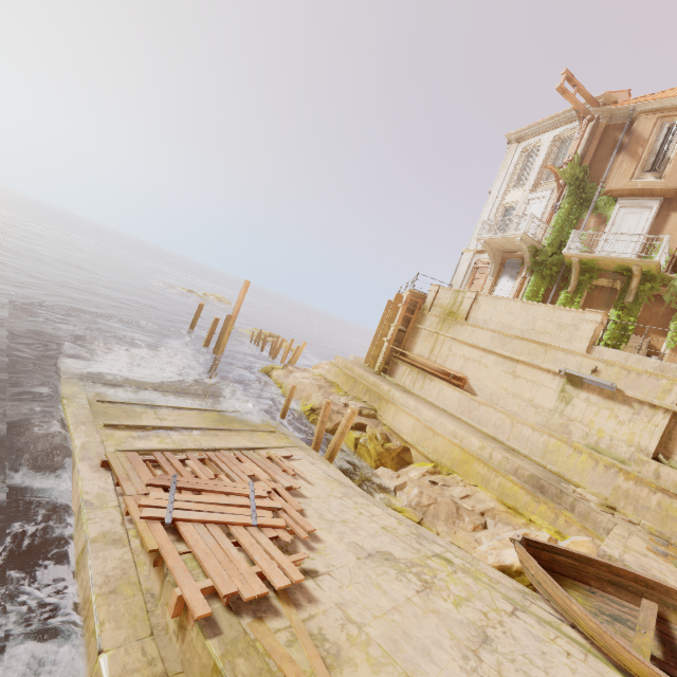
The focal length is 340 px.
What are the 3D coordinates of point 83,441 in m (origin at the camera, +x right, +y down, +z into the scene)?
(-6.17, 2.49, 8.18)

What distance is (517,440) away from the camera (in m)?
12.5

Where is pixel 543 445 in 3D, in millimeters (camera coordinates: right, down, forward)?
(7129, 3739, 11789)

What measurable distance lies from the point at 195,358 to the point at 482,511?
19.0 m

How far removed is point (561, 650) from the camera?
5.27 meters

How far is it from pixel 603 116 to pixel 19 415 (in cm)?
2829

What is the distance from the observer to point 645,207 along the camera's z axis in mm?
15984

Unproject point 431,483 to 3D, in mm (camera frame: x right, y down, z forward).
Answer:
(3187, 5009, 11656)

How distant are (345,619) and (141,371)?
13.3m

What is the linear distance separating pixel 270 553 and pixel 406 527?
4.10m

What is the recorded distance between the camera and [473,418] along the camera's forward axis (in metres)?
14.1

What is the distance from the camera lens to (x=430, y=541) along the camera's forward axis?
26.0 feet

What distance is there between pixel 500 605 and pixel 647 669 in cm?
193

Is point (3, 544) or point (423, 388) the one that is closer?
point (3, 544)

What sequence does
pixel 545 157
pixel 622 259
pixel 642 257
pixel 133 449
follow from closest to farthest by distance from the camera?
pixel 133 449
pixel 622 259
pixel 642 257
pixel 545 157

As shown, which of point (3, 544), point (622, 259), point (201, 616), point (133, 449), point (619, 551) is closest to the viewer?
point (201, 616)

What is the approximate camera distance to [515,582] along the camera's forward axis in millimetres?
6848

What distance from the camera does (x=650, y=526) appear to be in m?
8.76

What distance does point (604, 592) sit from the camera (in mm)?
6160

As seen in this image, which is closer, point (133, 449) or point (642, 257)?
point (133, 449)

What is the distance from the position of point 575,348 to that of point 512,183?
15.4 meters

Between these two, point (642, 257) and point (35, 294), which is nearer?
point (642, 257)

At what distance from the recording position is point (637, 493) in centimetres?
918
